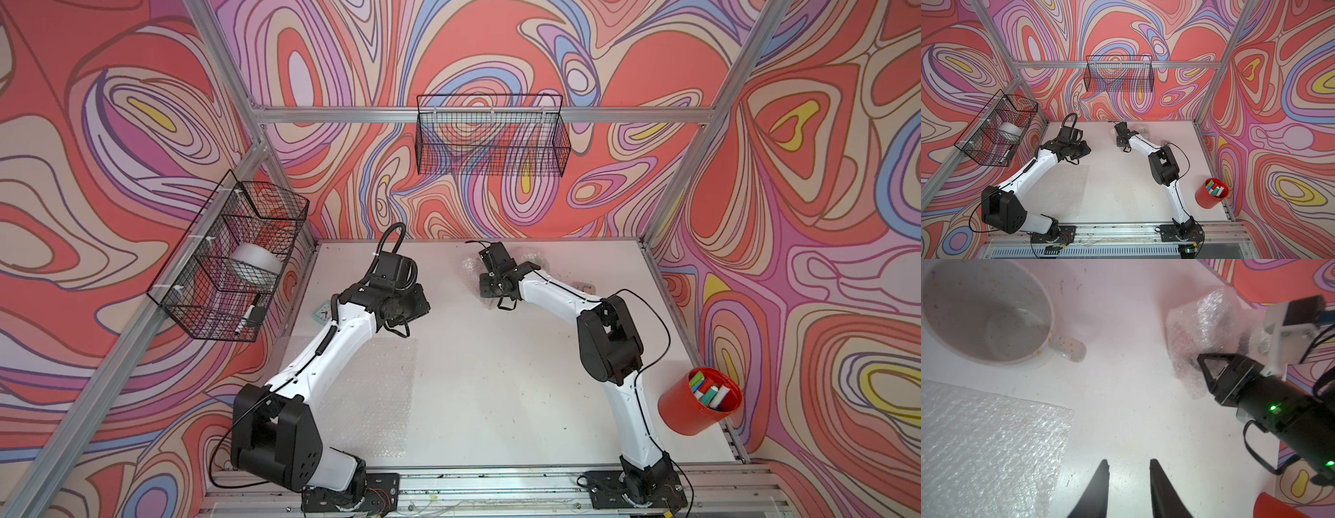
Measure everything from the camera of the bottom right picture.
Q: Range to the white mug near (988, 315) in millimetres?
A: 184mm.
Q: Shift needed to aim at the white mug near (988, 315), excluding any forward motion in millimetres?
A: Left 178mm; up 81mm.
